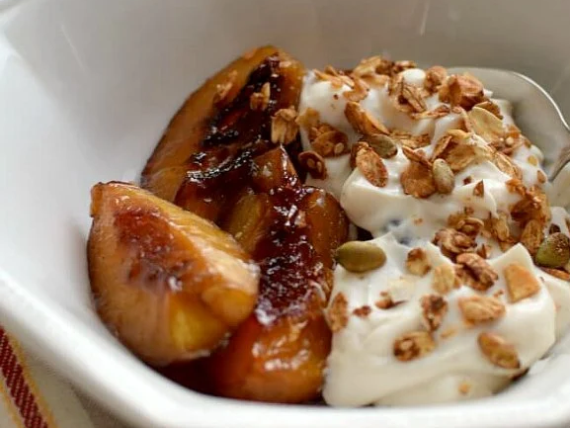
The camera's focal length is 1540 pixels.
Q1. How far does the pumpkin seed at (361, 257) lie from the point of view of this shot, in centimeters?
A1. 35.7

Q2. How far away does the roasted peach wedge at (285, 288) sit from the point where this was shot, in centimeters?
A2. 35.1

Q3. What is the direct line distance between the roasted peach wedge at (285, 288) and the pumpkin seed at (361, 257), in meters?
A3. 0.019

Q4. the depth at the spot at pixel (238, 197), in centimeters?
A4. 37.6

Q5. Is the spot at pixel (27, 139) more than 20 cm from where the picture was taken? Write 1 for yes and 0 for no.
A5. 1

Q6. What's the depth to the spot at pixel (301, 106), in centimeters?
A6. 40.0

